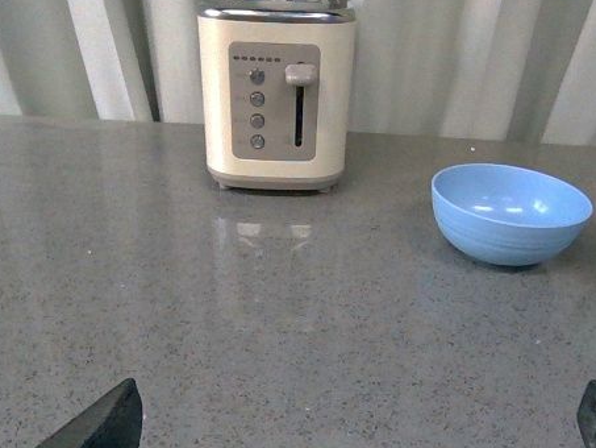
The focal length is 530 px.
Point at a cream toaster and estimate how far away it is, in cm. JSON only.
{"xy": [275, 46], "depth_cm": 47.5}
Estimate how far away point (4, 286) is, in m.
0.404
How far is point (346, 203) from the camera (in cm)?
55.8
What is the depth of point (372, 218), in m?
0.531
